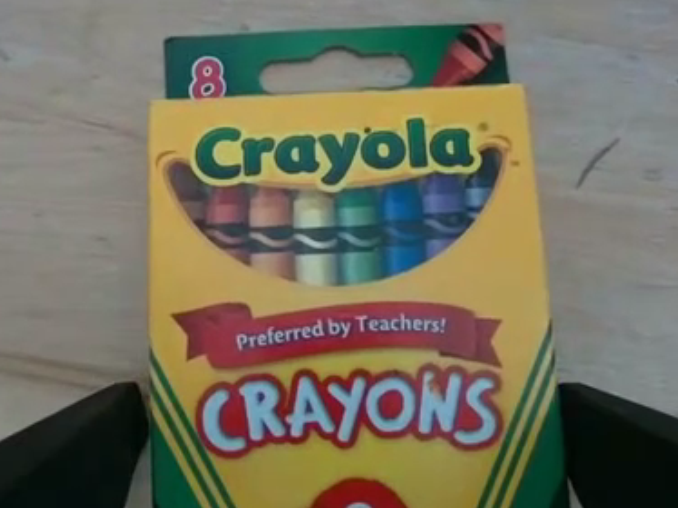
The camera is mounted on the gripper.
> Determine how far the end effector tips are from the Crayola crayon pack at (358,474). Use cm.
1.5
